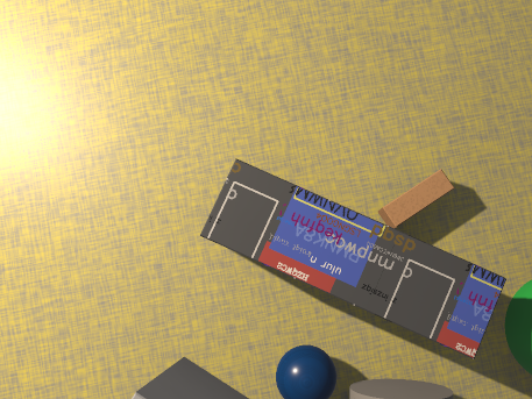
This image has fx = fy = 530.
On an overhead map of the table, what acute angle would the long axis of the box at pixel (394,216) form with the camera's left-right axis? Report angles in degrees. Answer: about 33 degrees
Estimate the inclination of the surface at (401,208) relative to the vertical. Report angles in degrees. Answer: about 90 degrees
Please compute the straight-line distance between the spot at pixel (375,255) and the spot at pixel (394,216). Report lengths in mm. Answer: about 64 millimetres
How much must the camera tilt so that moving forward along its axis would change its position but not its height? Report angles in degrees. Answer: about 81 degrees
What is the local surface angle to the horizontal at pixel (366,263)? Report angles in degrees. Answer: about 0 degrees
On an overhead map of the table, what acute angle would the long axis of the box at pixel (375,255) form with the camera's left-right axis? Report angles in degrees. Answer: about 25 degrees
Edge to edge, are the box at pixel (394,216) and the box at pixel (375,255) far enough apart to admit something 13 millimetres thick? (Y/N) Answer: N
